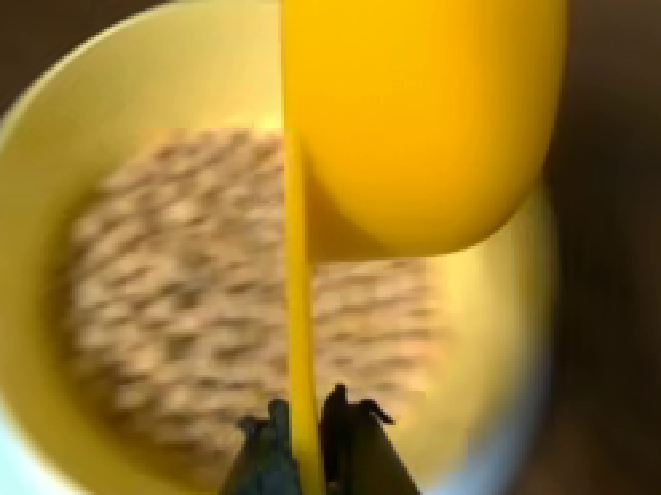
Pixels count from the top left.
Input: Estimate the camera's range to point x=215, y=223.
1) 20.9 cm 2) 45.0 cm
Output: 1) 20.9 cm
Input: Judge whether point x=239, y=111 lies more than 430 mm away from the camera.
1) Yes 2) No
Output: 2) No
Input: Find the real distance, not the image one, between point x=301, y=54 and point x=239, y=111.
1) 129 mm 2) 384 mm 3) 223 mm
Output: 1) 129 mm
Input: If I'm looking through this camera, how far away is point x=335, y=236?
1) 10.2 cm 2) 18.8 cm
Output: 1) 10.2 cm
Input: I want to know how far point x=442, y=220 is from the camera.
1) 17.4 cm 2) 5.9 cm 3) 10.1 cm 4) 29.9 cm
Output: 3) 10.1 cm
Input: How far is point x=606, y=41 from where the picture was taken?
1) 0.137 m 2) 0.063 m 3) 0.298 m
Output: 3) 0.298 m
